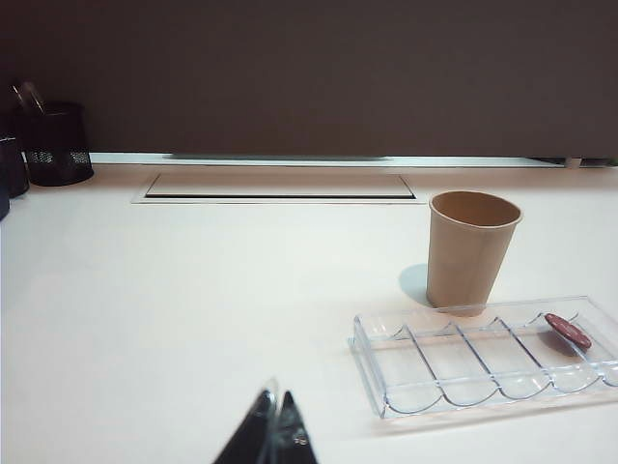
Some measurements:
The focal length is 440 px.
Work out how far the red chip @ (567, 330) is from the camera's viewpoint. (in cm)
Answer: 34.7
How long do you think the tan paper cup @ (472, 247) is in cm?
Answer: 10.1
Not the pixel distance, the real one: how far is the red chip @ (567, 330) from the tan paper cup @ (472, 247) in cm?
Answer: 10.0
